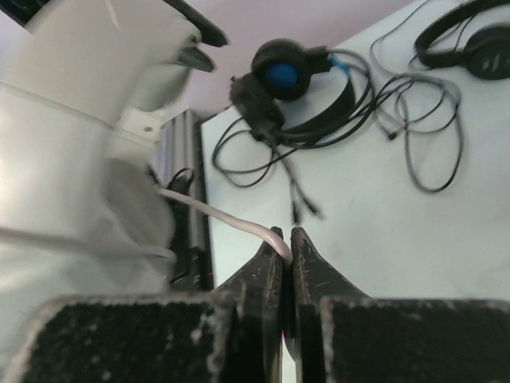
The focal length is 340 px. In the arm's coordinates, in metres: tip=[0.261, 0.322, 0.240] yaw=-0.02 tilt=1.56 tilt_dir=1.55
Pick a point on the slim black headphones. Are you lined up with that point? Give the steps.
Slim black headphones: at (499, 48)
Where the gripper would land if lowered straight down: (398, 355)
Gap right in the picture ≈ 0.187 m
Gap up in the picture ≈ 0.295 m
Picture right, in the arm's axes = (cos(yaw), sin(yaw)) = (cos(-0.02), sin(-0.02)) = (1.000, -0.020)
Picture up, in the arm's axes = (-sin(yaw), cos(yaw)) = (0.020, 1.000)
Move = gap right × picture right + gap up × picture up = 0.187 × (1.000, -0.020) + 0.295 × (0.020, 1.000) = (0.193, 0.291) m
New position = tip + move = (0.261, 0.322) + (0.193, 0.291) = (0.454, 0.613) m
Length of the move = √(0.193² + 0.291²) = 0.349 m
Lined up (within 0.02 m)? 0.349 ≥ 0.02, so no
